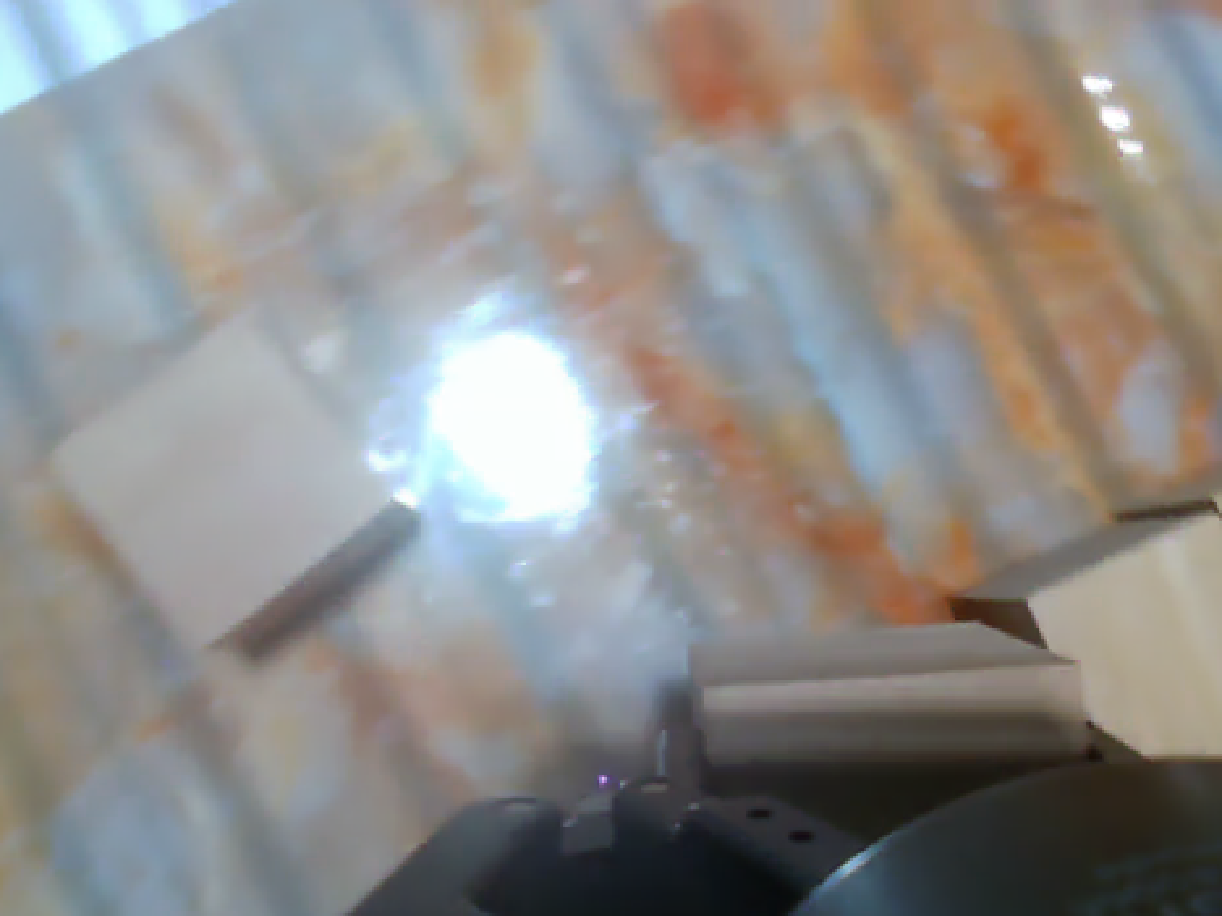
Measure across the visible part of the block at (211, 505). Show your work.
Real size ~ 5.8 cm
Opposite edges: (126, 570), (331, 416)
Apparent size = sqrt((331 - 126)**2 + (570 - 416)**2) = 256 px
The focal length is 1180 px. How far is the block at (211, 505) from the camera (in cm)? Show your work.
Distance from the camera = focal length * real size / apparent size = 1180 * 5.8 / 256 = 26.7 cm
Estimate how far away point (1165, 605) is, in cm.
31.1
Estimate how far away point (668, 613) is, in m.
0.35
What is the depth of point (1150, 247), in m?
0.38
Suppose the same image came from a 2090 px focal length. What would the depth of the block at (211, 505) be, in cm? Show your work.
Distance from the camera = focal length * real size / apparent size = 2090 * 5.8 / 256 = 47.4 cm
